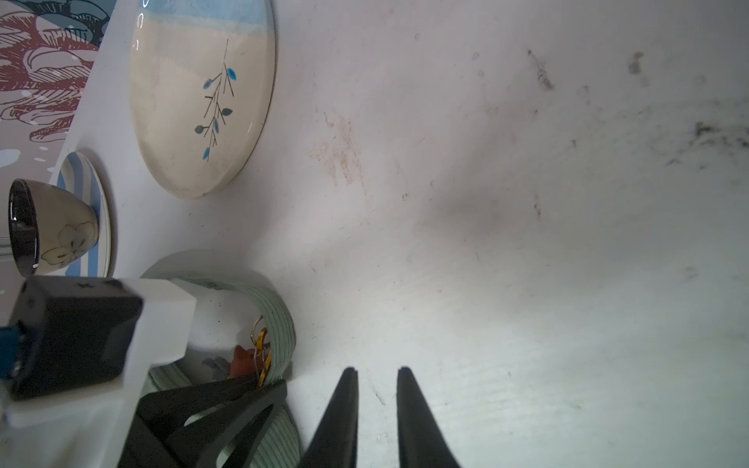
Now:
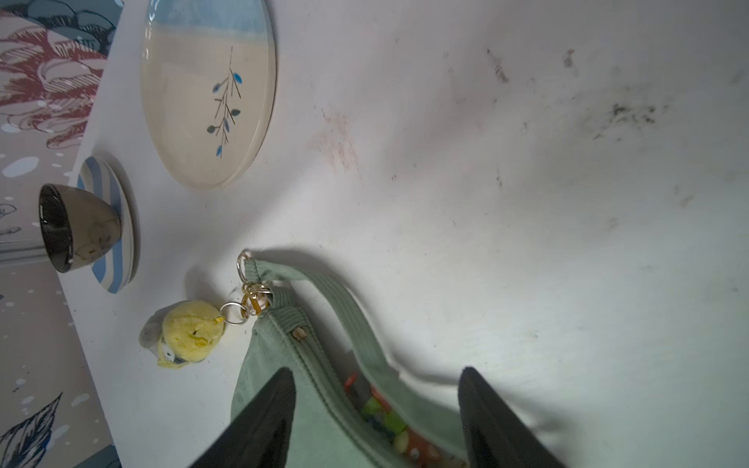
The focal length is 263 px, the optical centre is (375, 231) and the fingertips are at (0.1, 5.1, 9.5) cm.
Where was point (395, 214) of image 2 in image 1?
[404, 240]
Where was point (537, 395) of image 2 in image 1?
out of view
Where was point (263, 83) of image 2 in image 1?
[260, 80]
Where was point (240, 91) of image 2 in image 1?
[233, 88]
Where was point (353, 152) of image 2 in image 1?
[357, 164]
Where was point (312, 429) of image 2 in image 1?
out of view
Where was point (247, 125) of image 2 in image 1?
[238, 126]
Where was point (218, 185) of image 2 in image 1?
[202, 191]
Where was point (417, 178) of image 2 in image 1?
[433, 198]
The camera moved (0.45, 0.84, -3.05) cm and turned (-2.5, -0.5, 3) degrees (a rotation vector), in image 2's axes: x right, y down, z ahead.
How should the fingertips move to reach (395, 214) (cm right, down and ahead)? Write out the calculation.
In image 1: (404, 240)
Lens distortion: small, but non-square pixels can throw off triangulation
Depth ≈ 18.7 cm
Right of the camera = (x - centre x) * depth / focal length = (395 - 375) * 18.7 / 263 = 1.4 cm
Down from the camera = (y - centre y) * depth / focal length = (214 - 231) * 18.7 / 263 = -1.2 cm
From the fingertips = (right, down, depth) - fingertips = (1.4, -1.2, 18.7) - (0.1, 5.1, 9.5) = (1.3, -6.3, 9.2) cm
Between the fingers? no
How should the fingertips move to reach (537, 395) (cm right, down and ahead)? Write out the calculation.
In image 1: out of view, so can't triangulate
Depth ≈ 15.8 cm
Right of the camera ≈ 9.7 cm
Down from the camera ≈ 9.2 cm
From the fingertips = (right, down, depth) - fingertips = (9.7, 9.2, 15.8) - (0.1, 5.1, 9.5) = (9.6, 4.1, 6.3) cm
Between the fingers? no
